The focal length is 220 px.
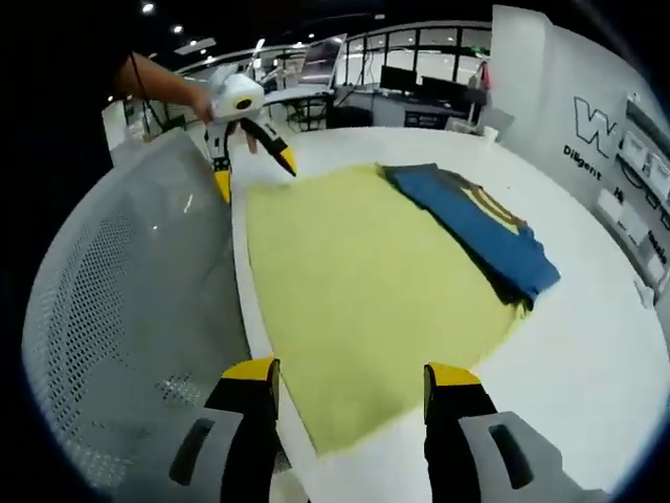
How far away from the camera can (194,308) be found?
16.2 centimetres

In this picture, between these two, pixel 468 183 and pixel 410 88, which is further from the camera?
pixel 410 88

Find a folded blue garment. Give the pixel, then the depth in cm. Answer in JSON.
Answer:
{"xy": [471, 226], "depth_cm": 28.0}

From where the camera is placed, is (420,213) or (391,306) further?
(420,213)

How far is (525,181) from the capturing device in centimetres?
49.4

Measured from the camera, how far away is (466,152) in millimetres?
578

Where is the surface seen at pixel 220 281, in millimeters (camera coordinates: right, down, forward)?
(-137, 20, 211)

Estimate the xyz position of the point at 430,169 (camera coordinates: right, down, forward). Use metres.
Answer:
(0.172, -0.192, 0.406)

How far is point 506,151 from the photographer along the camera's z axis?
29.38 inches

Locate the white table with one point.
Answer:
[597, 346]

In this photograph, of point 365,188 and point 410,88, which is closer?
point 365,188

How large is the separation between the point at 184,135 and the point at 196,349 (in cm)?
33.0

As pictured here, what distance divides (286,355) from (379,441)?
9.9 centimetres

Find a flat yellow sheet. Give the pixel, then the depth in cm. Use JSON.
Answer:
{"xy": [367, 284], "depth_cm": 21.4}

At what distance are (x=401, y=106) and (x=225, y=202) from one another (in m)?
2.19

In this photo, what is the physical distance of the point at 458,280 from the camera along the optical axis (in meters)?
0.22

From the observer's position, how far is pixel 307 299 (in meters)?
0.20

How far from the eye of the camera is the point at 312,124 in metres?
3.42

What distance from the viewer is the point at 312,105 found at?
3672 mm

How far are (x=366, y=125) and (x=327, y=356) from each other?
108.94 inches
